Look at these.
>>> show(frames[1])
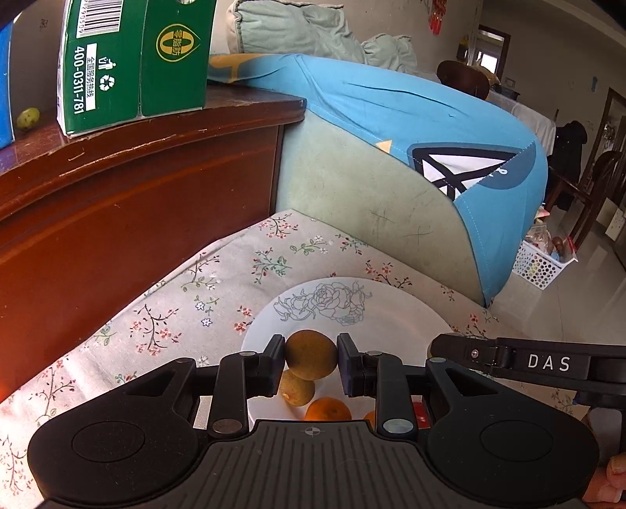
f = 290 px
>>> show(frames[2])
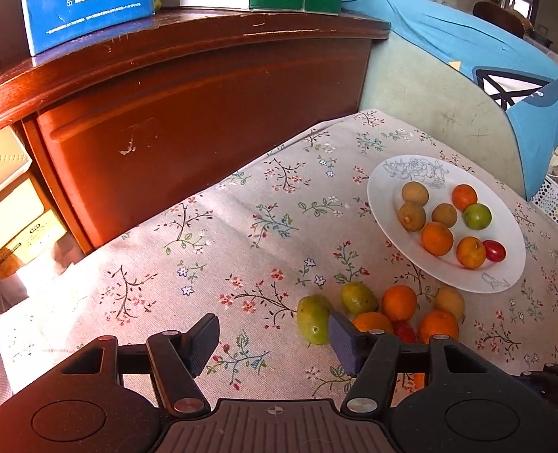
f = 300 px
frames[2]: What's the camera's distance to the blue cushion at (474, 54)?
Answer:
0.289 m
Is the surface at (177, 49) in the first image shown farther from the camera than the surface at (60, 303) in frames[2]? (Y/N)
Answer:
N
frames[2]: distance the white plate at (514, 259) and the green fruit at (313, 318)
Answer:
0.239 m
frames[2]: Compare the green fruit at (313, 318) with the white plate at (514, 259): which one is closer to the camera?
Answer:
the green fruit
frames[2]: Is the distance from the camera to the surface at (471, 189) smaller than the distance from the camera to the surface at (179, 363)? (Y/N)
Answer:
N
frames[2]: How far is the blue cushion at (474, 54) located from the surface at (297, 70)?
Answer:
0.254 m
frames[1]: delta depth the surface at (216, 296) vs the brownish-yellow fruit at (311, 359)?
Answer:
0.134 m
